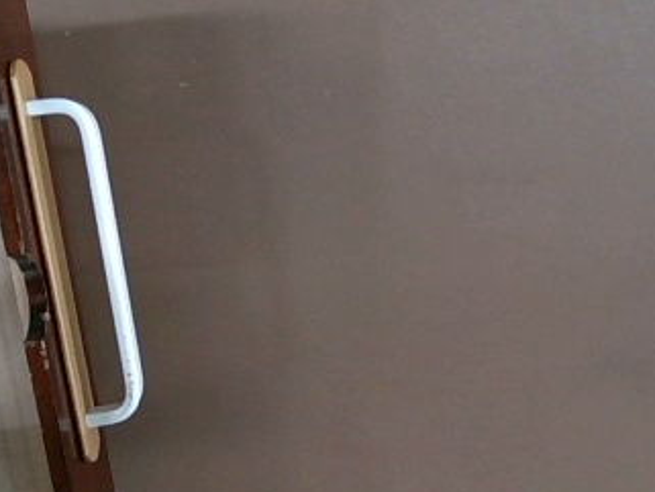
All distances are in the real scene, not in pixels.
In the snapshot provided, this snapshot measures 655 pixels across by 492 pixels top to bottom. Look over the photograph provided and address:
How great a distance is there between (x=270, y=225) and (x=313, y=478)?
0.191 metres

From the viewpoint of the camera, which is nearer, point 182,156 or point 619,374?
point 182,156

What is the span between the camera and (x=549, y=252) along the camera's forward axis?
21.86 inches

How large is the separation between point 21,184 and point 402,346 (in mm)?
294

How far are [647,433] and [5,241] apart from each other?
18.31 inches

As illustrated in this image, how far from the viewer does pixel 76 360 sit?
0.424m

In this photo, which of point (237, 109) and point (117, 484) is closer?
point (237, 109)

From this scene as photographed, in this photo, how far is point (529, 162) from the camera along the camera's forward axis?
1.783ft

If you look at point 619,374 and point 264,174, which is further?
point 619,374

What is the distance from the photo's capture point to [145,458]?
0.572m

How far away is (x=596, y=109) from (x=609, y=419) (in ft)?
0.738

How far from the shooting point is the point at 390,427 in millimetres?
575

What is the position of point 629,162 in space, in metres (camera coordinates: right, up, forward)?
(0.206, 0.057, 0.545)

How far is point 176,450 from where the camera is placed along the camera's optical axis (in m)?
0.572

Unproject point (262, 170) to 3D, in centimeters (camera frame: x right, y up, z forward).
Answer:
(-4.4, 5.1, 53.8)

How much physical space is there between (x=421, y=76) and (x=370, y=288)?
148 mm

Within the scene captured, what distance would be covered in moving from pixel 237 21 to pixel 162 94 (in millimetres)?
69

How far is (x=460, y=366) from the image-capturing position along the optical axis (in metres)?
0.568

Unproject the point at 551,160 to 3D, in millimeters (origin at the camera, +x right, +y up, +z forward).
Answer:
(153, 58, 544)

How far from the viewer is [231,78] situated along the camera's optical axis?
52.6 cm

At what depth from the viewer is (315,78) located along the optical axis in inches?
20.79
